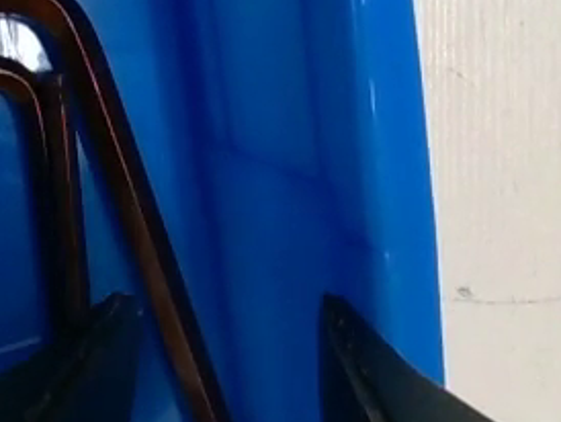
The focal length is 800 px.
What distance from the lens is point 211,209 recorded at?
0.667 ft

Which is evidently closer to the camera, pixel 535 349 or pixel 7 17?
pixel 7 17

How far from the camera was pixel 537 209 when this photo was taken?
256mm

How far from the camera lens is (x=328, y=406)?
4.98 inches

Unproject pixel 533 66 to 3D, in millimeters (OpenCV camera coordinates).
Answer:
(76, -44, 245)

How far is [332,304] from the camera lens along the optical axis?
0.139 meters

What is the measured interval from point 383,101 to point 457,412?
5.6 centimetres

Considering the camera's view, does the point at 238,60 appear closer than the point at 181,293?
Yes

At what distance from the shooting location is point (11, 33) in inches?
6.97

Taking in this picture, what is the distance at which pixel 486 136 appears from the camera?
0.243 metres

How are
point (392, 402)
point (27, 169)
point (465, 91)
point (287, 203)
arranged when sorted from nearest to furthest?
1. point (392, 402)
2. point (287, 203)
3. point (27, 169)
4. point (465, 91)

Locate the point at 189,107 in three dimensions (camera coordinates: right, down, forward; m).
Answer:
(-0.023, -0.025, 0.198)

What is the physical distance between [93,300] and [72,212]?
25mm

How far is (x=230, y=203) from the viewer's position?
0.635ft

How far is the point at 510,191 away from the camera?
250 millimetres

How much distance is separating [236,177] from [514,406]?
140 mm

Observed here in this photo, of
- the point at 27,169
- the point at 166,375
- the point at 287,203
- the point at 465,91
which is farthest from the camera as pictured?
the point at 465,91

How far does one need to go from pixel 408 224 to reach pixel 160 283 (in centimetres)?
8.0

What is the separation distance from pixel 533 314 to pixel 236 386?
0.107 m

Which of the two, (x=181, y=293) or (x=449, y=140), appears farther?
(x=449, y=140)

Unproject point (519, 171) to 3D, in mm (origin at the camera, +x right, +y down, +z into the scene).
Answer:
(74, -12, 250)

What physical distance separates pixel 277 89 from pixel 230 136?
0.030 metres

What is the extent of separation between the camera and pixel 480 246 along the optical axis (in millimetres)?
249
